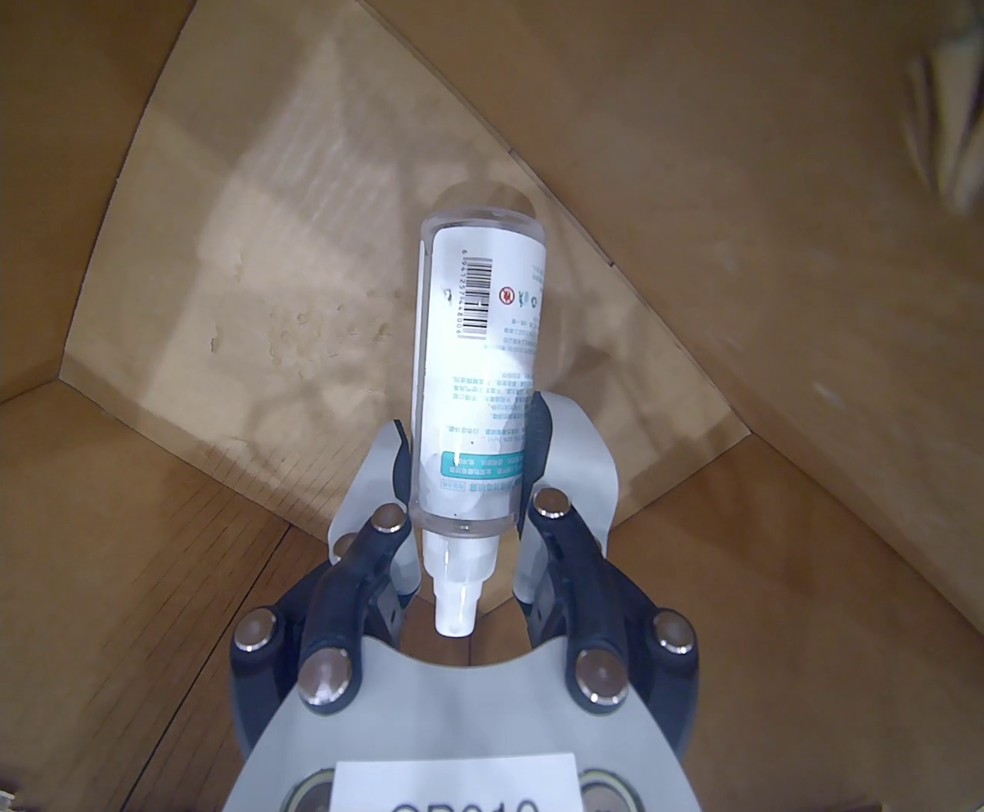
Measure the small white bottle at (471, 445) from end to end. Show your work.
Real size ≈ 13.3 cm
Endpoints: (461, 636), (485, 207)
Size in the image = √((485 − 461)² + (636 − 207)²) = 430 px
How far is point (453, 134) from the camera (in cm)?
13.2
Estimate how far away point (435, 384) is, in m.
0.10
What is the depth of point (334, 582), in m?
0.07
